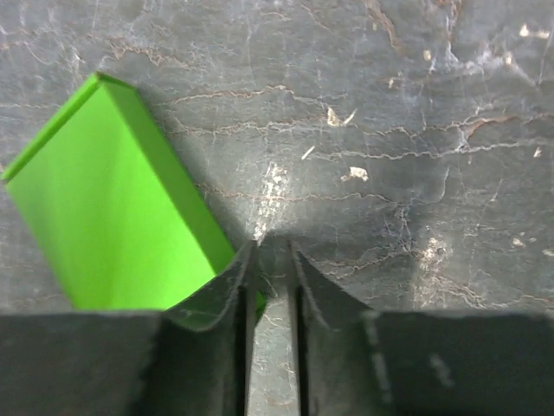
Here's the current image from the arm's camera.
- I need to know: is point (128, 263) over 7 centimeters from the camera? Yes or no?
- yes
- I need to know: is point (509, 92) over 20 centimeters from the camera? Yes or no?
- no
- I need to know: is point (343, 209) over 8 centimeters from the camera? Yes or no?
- yes
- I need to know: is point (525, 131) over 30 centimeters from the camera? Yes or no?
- no
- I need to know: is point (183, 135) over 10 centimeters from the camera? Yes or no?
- yes
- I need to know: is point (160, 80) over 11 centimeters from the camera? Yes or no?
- yes
